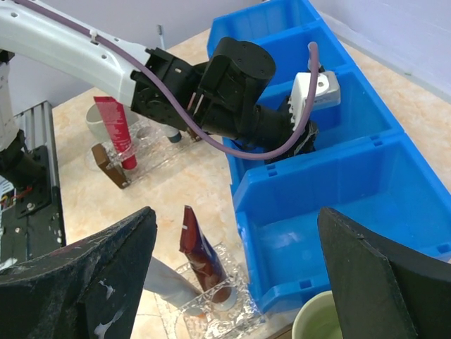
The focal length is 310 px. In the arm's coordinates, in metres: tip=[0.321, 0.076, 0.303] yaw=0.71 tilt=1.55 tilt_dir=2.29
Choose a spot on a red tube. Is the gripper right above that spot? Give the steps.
Red tube: at (115, 112)
Going straight down, the gripper lands at: (289, 334)
Gap right in the picture ~ -0.251 m
Gap up in the picture ~ 0.319 m
Picture right, in the arm's axes = (cos(yaw), sin(yaw)) = (cos(0.71), sin(0.71)) = (0.758, 0.652)
Picture up, in the arm's axes = (-sin(yaw), cos(yaw)) = (-0.652, 0.758)
Move = gap right * picture right + gap up * picture up = -0.251 * (0.758, 0.652) + 0.319 * (-0.652, 0.758) = (-0.398, 0.078) m
Goal = tip + move = (0.321, 0.076) + (-0.398, 0.078) = (-0.077, 0.154) m
Distance to move = sqrt((-0.398)**2 + 0.078**2) = 0.406 m
Lined up (within 0.02 m)? 0.406 >= 0.02, so no
